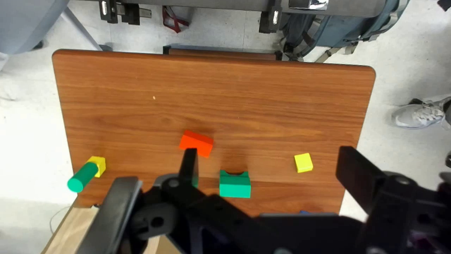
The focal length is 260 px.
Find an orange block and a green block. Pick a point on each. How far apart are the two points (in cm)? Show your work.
Orange block: pixel (196, 143), depth ≈ 50.1 cm
Green block: pixel (234, 188), depth ≈ 49.4 cm
Difference across the image ≈ 11.4 cm
Depth difference = 50.1 − 49.4 = 0.7 cm
Total distance = √(difference across the image² + depth difference²) = √(11.4² + 0.7²) = 11.4 cm
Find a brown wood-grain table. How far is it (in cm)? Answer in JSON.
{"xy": [253, 88], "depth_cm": 48.1}
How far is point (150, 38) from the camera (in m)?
1.146
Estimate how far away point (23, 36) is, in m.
0.776
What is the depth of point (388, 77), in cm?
116.7
